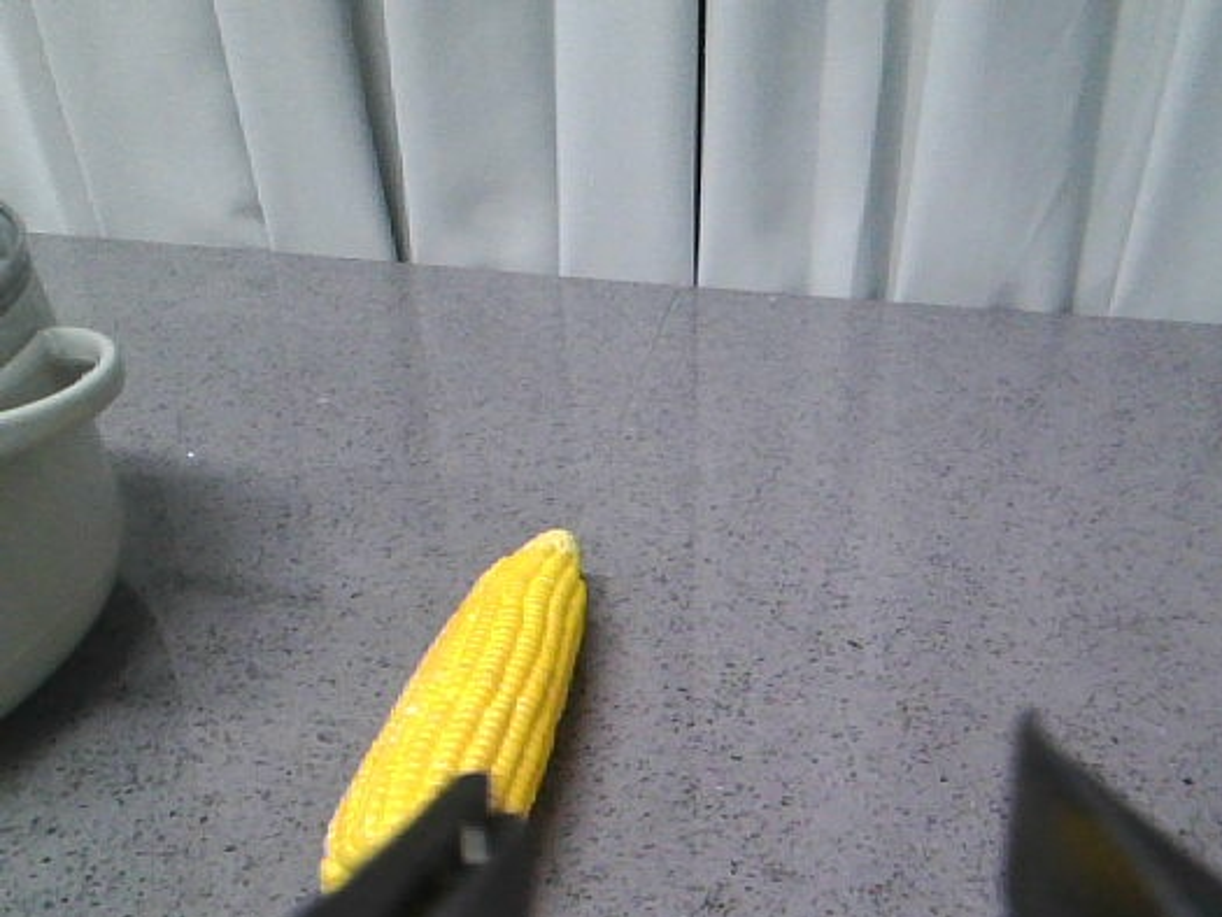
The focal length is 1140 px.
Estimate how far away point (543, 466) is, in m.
0.554
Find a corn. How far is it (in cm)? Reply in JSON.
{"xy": [478, 708], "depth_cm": 34.1}
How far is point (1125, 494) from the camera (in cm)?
55.3
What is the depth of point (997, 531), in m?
0.520
